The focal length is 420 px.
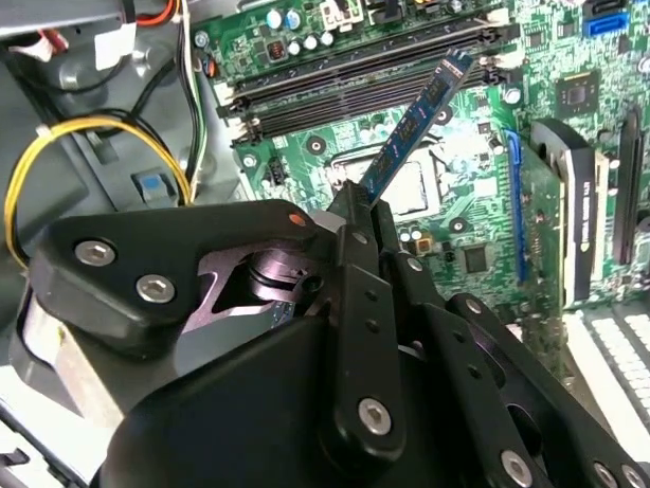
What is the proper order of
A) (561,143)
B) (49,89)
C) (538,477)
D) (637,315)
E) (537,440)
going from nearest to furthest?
(538,477) < (537,440) < (561,143) < (49,89) < (637,315)

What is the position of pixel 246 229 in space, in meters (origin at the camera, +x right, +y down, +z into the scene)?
(-0.019, -0.004, 0.102)

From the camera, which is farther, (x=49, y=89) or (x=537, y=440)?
(x=49, y=89)

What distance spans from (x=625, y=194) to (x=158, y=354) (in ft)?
0.88

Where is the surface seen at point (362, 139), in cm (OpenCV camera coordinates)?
(2.2, -6.2, 24.6)

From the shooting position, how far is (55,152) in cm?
26.2

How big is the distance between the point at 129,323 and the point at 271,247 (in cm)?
4.6

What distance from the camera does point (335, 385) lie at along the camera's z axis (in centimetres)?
6.8

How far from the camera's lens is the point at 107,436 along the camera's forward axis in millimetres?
69

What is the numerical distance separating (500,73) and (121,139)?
0.23 m

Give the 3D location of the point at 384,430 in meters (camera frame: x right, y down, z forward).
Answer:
(0.009, 0.028, 0.064)

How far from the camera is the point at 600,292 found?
0.964 ft

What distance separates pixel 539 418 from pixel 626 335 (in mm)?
234

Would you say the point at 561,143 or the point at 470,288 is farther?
the point at 470,288

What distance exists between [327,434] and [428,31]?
8.09 inches

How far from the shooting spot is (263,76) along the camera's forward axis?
0.755ft

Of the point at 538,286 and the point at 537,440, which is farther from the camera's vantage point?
the point at 538,286

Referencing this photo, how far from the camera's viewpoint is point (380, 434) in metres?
0.06

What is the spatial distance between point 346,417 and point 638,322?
0.993 feet

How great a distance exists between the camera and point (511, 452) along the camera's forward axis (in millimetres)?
70

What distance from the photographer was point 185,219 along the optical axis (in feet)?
0.31

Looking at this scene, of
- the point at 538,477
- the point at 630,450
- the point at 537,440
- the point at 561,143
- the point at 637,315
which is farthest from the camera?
the point at 637,315

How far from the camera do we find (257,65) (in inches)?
9.08
